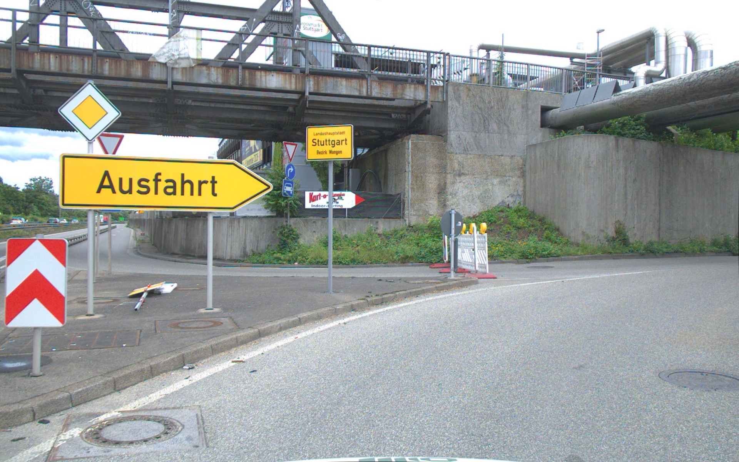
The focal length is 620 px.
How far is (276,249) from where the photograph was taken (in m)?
23.6

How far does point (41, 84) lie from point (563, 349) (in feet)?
70.7

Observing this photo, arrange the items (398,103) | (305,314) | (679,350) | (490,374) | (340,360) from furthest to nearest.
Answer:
1. (398,103)
2. (305,314)
3. (679,350)
4. (340,360)
5. (490,374)

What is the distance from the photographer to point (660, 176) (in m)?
24.1

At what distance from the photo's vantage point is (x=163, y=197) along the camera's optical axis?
9.19 m

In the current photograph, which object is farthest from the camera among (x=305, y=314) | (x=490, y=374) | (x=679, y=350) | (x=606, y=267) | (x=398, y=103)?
(x=398, y=103)

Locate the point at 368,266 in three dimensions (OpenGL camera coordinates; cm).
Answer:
(-23, -127, -2097)

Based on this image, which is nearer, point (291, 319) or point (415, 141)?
point (291, 319)

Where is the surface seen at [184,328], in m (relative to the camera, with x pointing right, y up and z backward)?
(-2.53, -1.28, -8.24)

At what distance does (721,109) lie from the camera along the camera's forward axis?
23.1 meters

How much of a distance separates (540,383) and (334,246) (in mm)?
17279

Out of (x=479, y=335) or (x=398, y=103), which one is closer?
(x=479, y=335)

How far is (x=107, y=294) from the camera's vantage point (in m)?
11.8

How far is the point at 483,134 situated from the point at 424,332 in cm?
1853

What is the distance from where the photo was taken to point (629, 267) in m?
17.4

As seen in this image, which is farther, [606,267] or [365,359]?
[606,267]

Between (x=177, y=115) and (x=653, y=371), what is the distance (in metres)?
21.9

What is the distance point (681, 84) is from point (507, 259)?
7757 millimetres

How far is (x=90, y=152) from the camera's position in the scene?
916cm

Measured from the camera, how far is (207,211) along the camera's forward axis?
939 cm

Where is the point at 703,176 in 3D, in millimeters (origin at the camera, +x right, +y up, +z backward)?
(13127, 1958, -24907)

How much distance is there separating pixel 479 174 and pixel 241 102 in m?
10.2

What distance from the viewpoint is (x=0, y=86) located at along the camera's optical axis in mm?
22519
